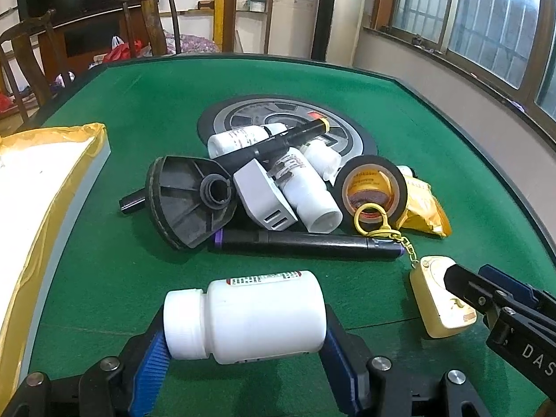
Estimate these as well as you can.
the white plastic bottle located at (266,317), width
Approximately 3.1 centimetres.
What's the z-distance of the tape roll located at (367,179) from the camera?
Approximately 18.3 centimetres.
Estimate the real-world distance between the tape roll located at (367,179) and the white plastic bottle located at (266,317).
Approximately 14.2 centimetres.
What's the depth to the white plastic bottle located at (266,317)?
Approximately 9.1 centimetres.
